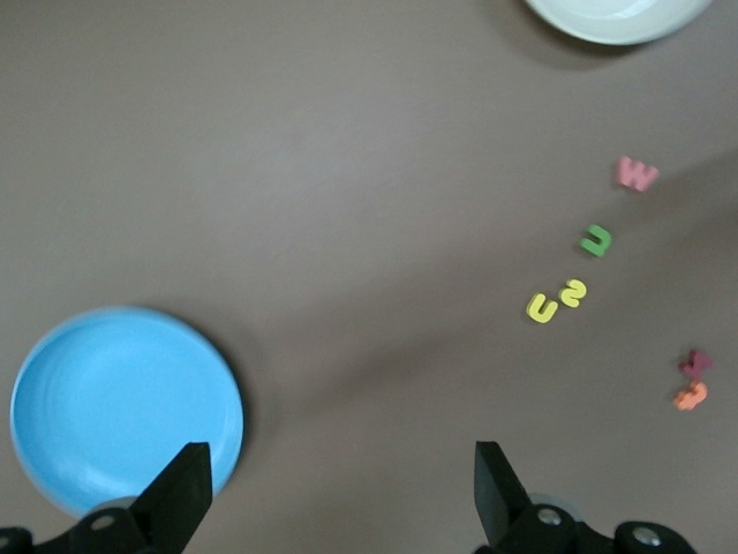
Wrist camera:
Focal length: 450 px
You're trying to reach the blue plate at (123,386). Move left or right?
left

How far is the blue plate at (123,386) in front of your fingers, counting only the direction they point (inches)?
9.2

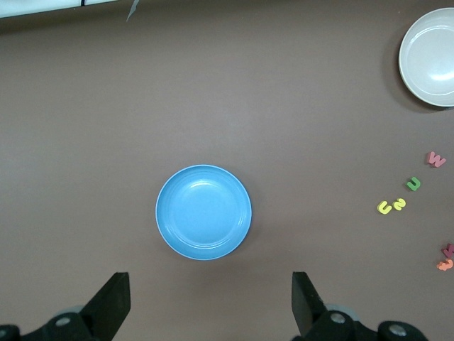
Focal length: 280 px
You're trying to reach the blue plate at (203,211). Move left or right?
left

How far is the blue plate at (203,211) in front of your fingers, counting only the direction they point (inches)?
16.3

